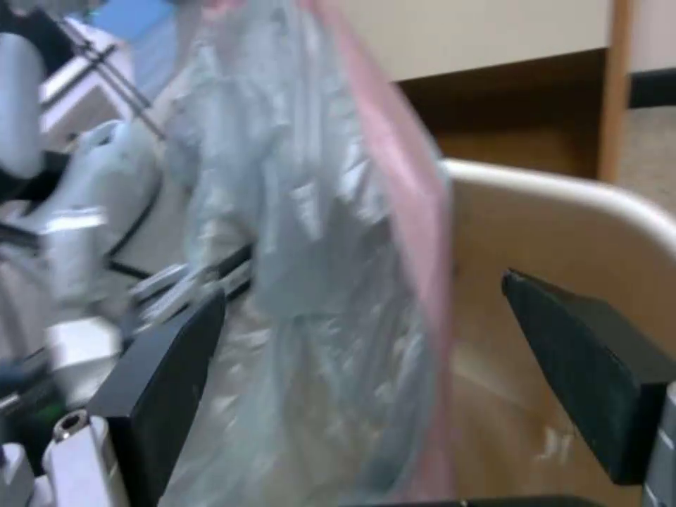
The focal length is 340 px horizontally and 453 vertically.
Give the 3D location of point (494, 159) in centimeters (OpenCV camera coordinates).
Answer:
(27.9, -12.5, 60.5)

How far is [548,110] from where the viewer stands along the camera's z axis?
616 mm

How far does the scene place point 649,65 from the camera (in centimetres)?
61.1

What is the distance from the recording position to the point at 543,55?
34.7 cm

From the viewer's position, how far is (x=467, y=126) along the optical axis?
2.247 feet

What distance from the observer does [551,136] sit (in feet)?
1.917

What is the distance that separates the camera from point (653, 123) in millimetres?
609

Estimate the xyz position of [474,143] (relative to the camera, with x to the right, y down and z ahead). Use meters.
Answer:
(0.261, -0.157, 0.652)

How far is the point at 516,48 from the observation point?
0.364m

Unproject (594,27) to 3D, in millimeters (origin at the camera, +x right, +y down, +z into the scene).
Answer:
(245, -161, 323)

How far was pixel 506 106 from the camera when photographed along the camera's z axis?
0.669m

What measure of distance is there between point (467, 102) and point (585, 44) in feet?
1.292

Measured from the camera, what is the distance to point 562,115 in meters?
0.597
